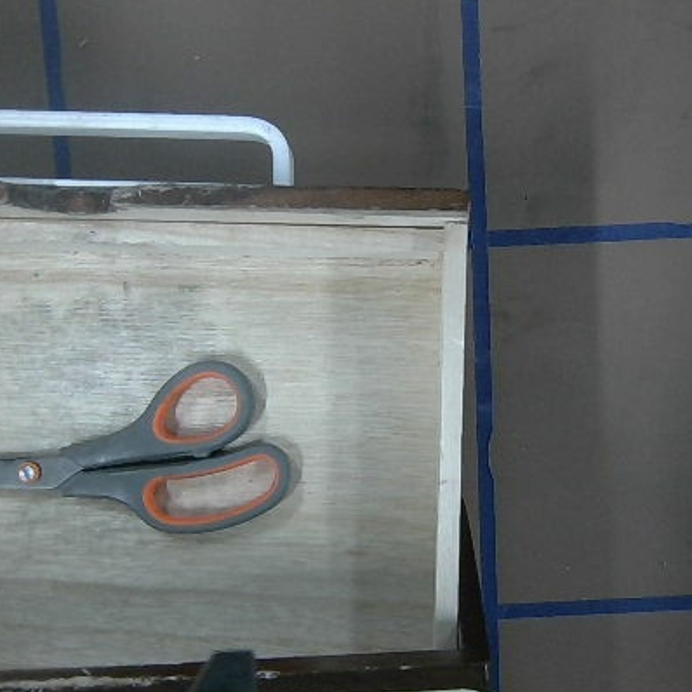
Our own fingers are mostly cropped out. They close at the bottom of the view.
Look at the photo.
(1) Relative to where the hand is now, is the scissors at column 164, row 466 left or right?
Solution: It's left for the scissors at column 164, row 466.
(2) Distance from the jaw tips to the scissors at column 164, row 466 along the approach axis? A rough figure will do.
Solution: Still 0.21 m.
